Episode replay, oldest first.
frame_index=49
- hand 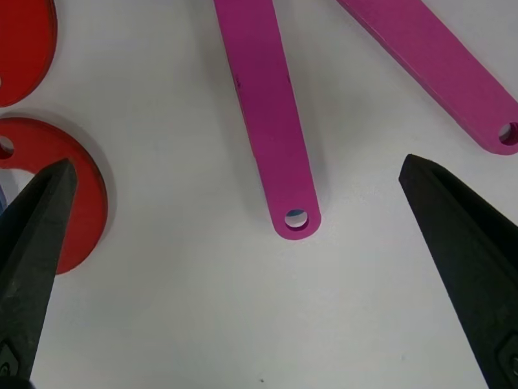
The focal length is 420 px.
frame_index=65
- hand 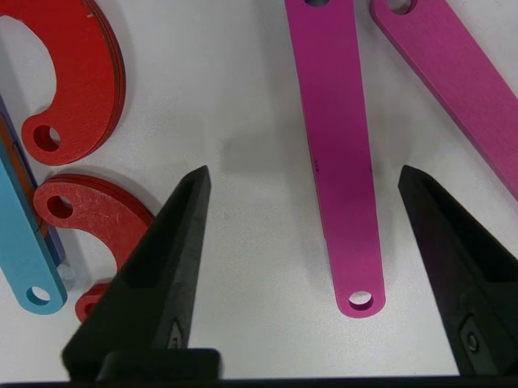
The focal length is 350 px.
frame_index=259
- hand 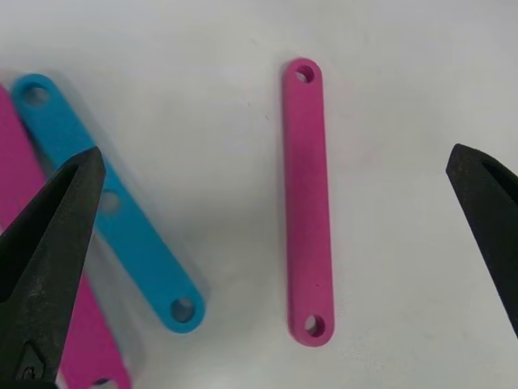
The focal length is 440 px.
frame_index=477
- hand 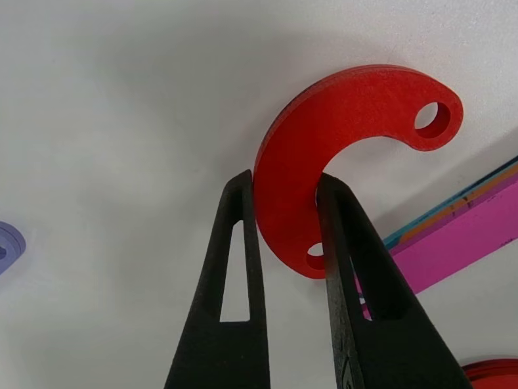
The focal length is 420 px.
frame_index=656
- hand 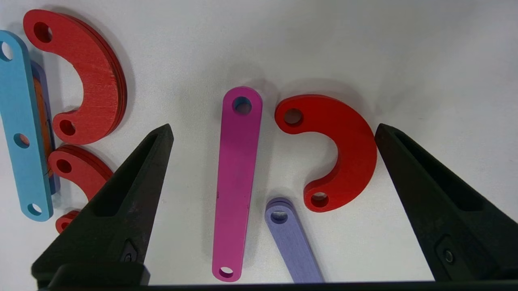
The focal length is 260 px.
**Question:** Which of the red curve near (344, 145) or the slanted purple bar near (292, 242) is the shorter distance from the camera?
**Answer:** The red curve

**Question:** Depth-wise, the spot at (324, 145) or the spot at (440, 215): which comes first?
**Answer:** The spot at (440, 215)

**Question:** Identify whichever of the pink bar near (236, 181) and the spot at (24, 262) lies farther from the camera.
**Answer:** The spot at (24, 262)

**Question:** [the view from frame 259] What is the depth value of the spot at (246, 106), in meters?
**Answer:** 0.20 m

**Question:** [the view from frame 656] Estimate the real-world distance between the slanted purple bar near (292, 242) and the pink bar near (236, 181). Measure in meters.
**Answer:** 0.06 m

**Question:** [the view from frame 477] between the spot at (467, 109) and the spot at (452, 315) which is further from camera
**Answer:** The spot at (452, 315)

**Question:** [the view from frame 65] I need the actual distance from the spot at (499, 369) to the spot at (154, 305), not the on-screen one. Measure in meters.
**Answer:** 0.07 m

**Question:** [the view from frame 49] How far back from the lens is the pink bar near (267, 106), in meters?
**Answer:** 0.16 m

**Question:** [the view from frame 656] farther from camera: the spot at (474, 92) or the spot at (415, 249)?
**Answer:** The spot at (415, 249)

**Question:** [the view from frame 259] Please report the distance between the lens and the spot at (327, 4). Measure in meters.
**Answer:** 0.23 m

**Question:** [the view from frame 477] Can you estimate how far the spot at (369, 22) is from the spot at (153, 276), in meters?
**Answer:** 0.13 m

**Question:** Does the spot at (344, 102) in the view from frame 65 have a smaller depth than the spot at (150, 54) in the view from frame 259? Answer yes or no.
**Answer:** Yes

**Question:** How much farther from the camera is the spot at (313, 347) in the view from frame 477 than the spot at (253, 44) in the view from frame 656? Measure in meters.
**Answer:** 0.06 m

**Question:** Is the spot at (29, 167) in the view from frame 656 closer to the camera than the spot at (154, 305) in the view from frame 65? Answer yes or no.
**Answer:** No

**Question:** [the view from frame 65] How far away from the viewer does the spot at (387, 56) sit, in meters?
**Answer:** 0.11 m

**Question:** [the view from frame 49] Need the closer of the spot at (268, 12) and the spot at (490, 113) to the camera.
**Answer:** The spot at (268, 12)

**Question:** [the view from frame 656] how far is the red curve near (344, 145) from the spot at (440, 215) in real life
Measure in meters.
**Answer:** 0.06 m

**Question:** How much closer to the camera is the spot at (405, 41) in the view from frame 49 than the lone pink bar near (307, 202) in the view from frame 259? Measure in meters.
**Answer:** 0.04 m

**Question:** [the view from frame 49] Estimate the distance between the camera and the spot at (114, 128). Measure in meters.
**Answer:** 0.17 m

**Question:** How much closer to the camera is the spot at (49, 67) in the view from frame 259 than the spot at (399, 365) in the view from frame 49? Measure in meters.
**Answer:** 0.03 m

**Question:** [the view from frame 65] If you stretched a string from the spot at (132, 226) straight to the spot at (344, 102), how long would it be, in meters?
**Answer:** 0.09 m

